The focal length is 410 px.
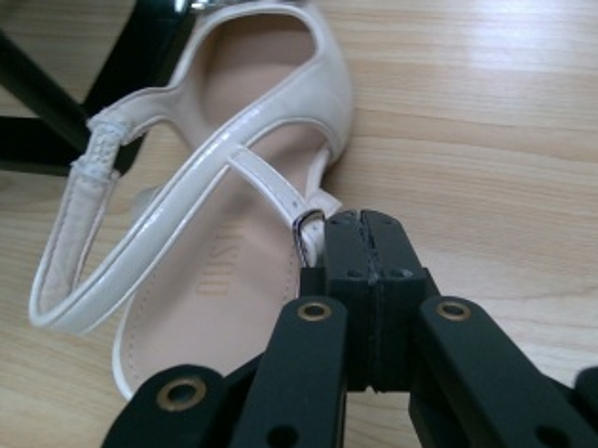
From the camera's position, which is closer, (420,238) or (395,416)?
(395,416)

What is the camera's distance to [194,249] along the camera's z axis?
7.41 inches

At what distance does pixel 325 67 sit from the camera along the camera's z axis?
165 millimetres

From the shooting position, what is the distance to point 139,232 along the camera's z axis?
116mm

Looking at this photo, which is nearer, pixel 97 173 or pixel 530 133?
pixel 97 173

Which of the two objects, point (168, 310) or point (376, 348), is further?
point (168, 310)

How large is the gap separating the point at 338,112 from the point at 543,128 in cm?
9.4

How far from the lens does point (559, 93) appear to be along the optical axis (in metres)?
0.184

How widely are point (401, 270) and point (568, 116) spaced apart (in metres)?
0.151

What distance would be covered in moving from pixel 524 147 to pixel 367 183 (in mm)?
72

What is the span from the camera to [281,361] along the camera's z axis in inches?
2.39

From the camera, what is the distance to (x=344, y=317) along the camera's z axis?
0.071m

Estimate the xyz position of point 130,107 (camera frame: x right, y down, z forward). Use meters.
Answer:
(-0.061, -0.043, 0.154)

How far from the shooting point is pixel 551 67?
0.625ft

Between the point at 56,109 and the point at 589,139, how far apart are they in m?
0.233

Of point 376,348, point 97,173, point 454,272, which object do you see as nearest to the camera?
point 376,348

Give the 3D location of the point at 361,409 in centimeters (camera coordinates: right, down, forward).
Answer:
(2.3, 6.8, 14.9)

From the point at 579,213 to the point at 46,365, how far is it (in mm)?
236

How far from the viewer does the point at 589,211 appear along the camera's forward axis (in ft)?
0.521

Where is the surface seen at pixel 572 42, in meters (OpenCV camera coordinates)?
(0.135, -0.090, 0.194)

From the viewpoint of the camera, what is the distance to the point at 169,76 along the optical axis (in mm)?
245

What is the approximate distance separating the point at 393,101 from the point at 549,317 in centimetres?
12.0

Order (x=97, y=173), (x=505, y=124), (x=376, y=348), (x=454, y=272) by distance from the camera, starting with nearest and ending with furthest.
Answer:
(x=376, y=348)
(x=97, y=173)
(x=454, y=272)
(x=505, y=124)
